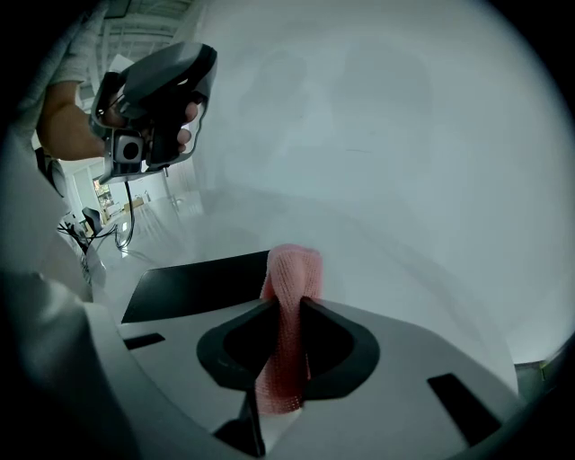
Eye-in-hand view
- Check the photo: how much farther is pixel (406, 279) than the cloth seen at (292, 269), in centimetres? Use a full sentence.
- Seen from the camera, pixel (406, 279) lies further off than the cloth seen at (292, 269) by about 10.9 centimetres.
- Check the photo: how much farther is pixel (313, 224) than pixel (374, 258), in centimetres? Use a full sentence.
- Seen from the camera, pixel (313, 224) lies further off than pixel (374, 258) by about 7.6 centimetres.
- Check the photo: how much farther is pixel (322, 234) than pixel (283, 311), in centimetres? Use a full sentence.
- Seen from the camera, pixel (322, 234) lies further off than pixel (283, 311) by about 20.8 centimetres.
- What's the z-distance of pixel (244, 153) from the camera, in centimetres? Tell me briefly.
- Pixel (244, 153) has a depth from the camera of 47.1 centimetres.
